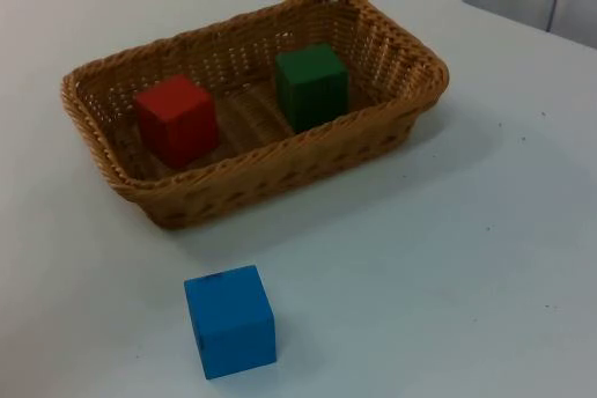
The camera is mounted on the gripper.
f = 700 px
the blue cube width, estimated (centimeters): 5.1
distance from camera to the blue cube (centimeters): 44.1
